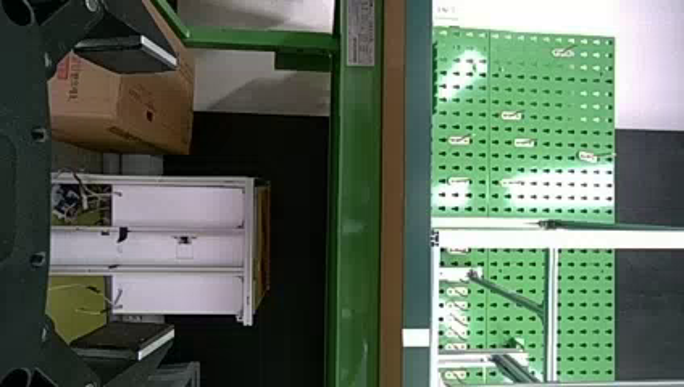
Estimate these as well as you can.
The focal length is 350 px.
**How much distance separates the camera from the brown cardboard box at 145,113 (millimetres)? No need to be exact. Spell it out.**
Eight hundred fifteen millimetres.

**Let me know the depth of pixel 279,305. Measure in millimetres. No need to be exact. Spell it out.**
One thousand two hundred fifty-eight millimetres.

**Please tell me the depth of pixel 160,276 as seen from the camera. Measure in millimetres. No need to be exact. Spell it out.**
Eight hundred forty-seven millimetres.

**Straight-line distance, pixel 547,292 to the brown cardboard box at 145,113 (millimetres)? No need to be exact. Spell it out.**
One thousand thirty-six millimetres.

